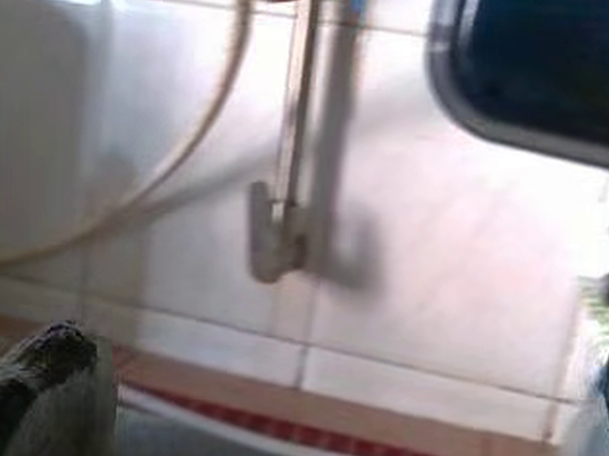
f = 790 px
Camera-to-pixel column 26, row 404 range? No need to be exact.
7 cm
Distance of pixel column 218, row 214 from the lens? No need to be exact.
60 cm
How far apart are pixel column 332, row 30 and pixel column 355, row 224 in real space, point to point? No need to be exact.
14 cm
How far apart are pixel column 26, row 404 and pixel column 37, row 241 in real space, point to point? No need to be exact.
59 cm
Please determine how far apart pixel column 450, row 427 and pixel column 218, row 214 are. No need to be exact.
24 cm
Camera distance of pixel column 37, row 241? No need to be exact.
63 cm
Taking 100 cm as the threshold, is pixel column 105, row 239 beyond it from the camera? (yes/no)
no
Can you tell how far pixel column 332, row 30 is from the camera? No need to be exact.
56 cm
